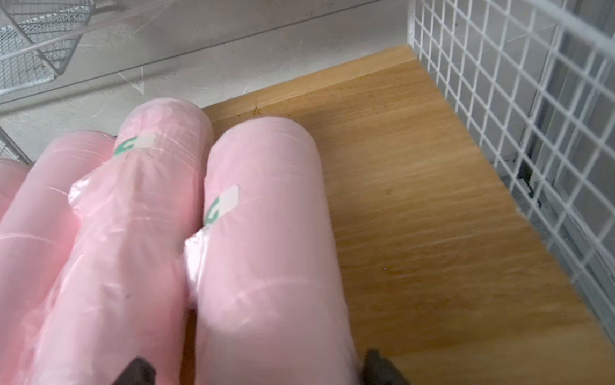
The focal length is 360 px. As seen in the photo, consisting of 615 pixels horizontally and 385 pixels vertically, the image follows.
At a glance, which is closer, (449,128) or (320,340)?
(320,340)

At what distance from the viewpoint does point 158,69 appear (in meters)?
0.362

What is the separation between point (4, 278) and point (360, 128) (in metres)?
0.169

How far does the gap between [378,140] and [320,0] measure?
206 millimetres

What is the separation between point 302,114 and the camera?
8.51 inches

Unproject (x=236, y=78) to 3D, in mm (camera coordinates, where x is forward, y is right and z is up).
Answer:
(376, -78, 115)

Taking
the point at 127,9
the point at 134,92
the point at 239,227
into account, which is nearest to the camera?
the point at 239,227

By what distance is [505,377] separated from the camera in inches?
4.73

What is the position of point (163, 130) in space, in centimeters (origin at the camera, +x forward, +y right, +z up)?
(16.2, -6.8, 2.7)

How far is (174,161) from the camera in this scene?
0.498ft

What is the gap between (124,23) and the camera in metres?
0.331

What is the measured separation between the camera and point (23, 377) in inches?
4.12

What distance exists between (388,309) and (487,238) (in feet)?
0.151

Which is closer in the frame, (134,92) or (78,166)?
(78,166)

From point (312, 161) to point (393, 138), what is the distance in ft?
0.215

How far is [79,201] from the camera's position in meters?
0.144

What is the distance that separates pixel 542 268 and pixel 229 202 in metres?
0.110

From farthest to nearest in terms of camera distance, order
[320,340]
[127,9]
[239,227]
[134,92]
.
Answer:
[134,92]
[127,9]
[239,227]
[320,340]

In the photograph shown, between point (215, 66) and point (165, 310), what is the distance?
0.994 ft

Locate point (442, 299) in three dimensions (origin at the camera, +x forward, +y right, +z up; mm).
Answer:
(137, 46, -35)

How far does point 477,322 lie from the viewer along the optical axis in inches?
5.13

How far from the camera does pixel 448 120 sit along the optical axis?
18.9 centimetres

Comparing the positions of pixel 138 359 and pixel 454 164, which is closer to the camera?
pixel 138 359
